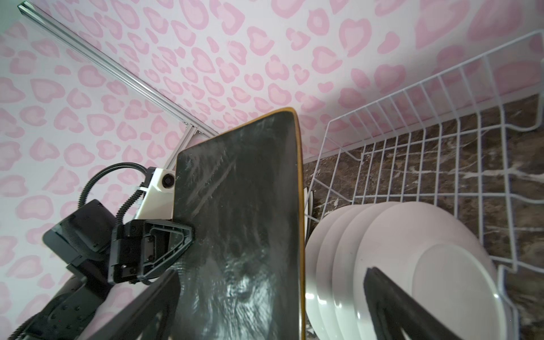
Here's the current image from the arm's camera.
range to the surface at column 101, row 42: 24.4 in
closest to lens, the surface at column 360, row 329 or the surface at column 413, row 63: The surface at column 360, row 329
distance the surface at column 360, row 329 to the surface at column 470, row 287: 4.6 in
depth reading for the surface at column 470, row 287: 7.4 in
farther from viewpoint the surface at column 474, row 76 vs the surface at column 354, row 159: The surface at column 354, row 159
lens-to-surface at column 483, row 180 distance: 11.6 in
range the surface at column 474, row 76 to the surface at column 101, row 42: 38.7 in
